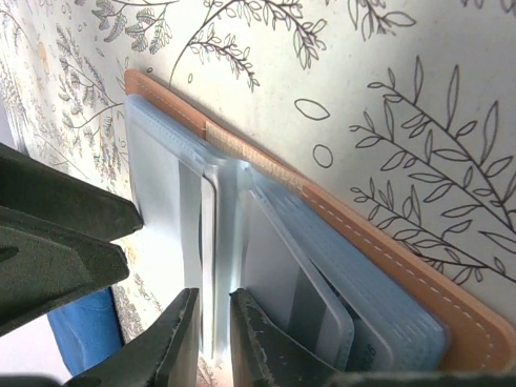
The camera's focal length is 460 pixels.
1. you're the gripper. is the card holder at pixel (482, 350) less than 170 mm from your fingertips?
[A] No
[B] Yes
B
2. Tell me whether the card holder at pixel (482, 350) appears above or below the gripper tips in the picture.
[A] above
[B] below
B
